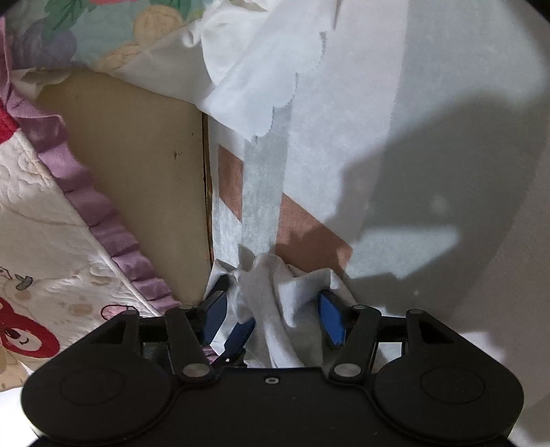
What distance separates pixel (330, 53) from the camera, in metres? ~0.097 metres
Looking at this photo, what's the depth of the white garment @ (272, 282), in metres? ~0.160 metres
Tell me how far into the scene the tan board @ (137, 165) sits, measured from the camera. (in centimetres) ~27.9 centimetres
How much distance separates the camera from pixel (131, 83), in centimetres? ~21.2 centimetres
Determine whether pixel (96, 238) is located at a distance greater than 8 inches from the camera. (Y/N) Y
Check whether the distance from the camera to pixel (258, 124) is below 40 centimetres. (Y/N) Y
